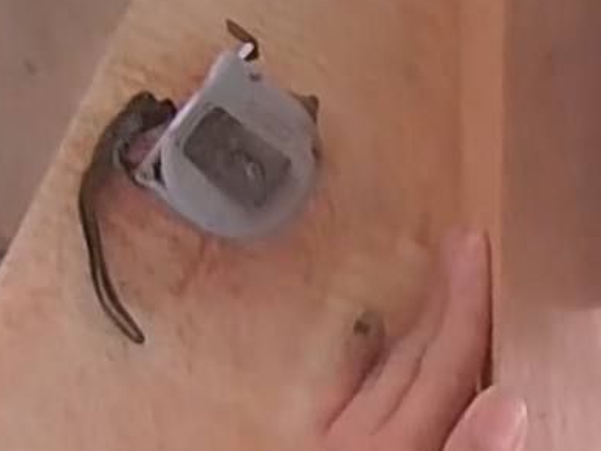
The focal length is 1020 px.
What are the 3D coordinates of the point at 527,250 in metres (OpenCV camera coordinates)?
(0.076, 0.008, 0.342)

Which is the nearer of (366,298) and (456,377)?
(456,377)

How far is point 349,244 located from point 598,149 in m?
0.109

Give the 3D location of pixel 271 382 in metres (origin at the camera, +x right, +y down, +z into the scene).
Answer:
(-0.011, 0.061, 0.405)

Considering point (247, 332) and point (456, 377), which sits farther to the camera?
point (247, 332)

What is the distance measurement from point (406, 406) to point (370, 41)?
0.151m

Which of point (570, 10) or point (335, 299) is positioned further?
point (335, 299)

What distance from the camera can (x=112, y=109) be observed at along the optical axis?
0.401 meters

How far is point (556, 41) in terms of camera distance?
0.342m

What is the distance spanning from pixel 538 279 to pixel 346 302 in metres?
0.090

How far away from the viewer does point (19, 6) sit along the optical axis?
1105 millimetres

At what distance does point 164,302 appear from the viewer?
40.1 cm

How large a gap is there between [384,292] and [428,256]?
0.022 m

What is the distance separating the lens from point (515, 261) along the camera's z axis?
0.342 meters

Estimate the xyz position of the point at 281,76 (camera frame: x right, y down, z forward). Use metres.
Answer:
(-0.008, -0.059, 0.407)

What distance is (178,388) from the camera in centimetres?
40.1

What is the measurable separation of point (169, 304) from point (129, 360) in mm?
26

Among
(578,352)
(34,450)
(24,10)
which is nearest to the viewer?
(578,352)

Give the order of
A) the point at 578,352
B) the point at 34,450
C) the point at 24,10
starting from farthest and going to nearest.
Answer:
the point at 24,10 → the point at 34,450 → the point at 578,352

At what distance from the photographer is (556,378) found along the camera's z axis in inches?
13.37

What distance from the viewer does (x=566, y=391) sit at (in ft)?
1.115

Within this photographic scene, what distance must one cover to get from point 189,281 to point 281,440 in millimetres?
72

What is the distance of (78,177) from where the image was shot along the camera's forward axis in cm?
39.9
